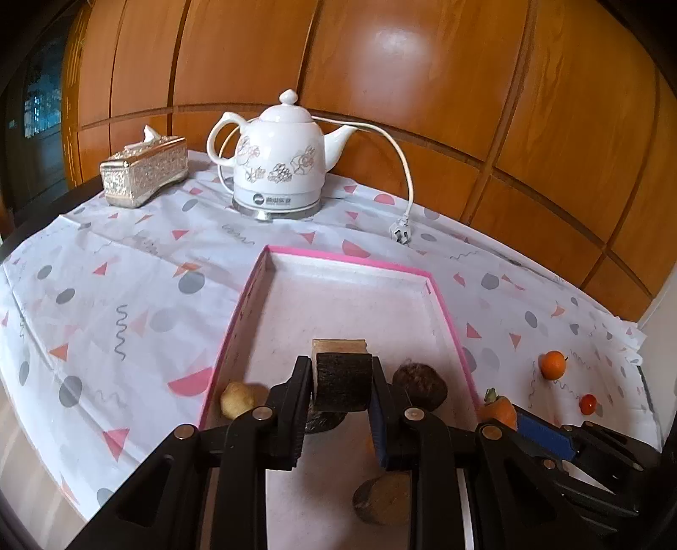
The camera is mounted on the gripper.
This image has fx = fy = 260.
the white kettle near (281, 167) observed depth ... 315 millimetres.
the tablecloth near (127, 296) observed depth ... 206 millimetres.
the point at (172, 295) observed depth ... 221 millimetres.
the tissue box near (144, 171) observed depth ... 325 millimetres.
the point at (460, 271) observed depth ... 349 millimetres.
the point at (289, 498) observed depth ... 119 millimetres.
